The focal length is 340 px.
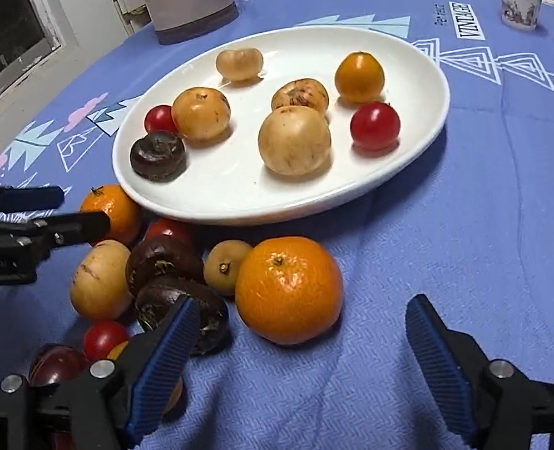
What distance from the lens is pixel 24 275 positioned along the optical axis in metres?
0.119

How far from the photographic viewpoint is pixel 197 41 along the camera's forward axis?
46.8cm

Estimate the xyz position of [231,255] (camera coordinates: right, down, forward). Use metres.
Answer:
(-0.022, 0.015, 0.165)

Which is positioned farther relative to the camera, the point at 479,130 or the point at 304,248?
the point at 479,130

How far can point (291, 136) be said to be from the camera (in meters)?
0.188

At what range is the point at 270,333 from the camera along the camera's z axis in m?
0.135

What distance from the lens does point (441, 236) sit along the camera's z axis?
167 millimetres

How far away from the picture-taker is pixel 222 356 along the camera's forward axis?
0.155 metres

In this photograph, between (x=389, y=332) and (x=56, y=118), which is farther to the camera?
(x=56, y=118)

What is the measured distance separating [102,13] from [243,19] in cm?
120.1

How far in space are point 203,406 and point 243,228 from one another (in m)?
0.101

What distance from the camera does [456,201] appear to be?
0.179 metres

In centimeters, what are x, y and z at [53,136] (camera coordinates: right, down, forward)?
(-31.5, -11.9, 39.4)

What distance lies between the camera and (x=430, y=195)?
0.186 metres

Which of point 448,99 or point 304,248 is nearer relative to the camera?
point 304,248

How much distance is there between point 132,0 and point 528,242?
1.810 meters

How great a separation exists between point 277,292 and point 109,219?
120 millimetres

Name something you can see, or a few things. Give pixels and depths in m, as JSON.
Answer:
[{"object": "white oval plate", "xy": [250, 192], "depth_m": 0.213}]
